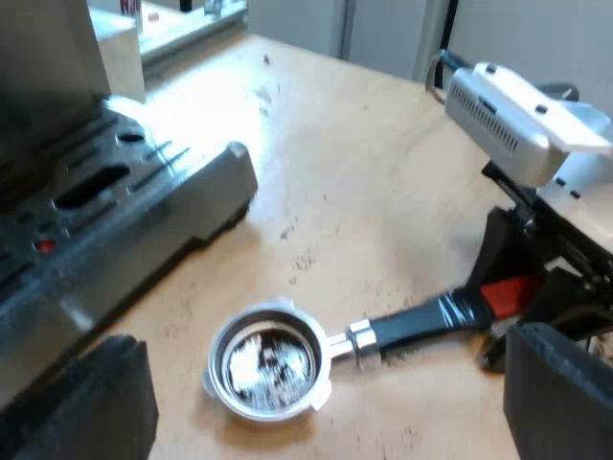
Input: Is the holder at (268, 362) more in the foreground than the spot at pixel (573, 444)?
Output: no
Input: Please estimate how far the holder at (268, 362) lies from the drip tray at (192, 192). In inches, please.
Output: 4.9 inches
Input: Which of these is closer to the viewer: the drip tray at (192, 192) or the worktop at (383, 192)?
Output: the drip tray
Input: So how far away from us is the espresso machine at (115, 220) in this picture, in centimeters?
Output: 33.1 centimeters
